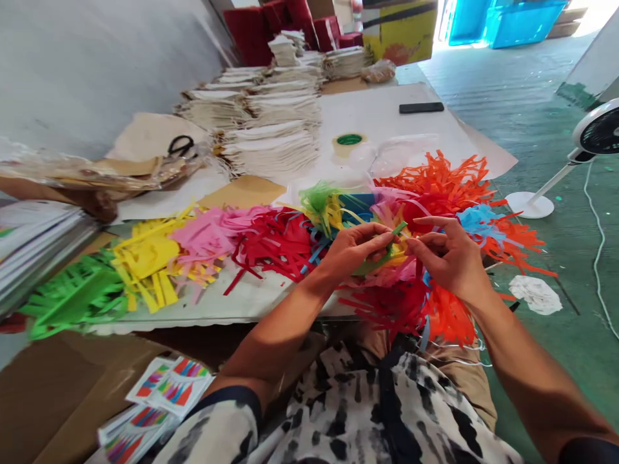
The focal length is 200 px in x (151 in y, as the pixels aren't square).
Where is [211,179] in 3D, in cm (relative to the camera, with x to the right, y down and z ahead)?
(-30.5, -22.7, 77.5)

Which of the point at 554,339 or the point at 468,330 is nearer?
the point at 468,330

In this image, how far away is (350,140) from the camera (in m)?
0.63

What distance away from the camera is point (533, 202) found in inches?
41.58

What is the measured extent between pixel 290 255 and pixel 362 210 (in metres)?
0.19

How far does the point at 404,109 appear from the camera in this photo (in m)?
0.71

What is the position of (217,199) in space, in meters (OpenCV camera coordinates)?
(-0.234, -0.115, 0.633)

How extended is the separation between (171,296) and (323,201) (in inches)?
15.80

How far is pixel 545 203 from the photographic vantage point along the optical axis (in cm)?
101.9

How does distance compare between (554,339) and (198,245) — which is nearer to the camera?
(198,245)

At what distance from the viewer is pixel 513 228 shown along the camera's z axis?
31.1cm

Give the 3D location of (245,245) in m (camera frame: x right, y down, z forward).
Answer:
(-0.126, 0.039, 0.478)

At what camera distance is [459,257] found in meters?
0.20

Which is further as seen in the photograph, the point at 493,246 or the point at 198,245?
the point at 198,245

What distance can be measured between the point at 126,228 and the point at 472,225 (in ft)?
2.85

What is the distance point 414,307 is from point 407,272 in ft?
0.24

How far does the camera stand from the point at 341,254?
0.867 ft

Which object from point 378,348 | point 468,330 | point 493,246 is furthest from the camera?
point 378,348

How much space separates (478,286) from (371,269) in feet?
0.52

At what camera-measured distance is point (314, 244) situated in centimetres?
42.7

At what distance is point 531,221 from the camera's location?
1.07 m

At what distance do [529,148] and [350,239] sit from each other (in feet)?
7.78

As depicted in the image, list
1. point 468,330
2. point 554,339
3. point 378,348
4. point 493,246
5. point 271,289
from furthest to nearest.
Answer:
point 554,339 → point 378,348 → point 271,289 → point 493,246 → point 468,330
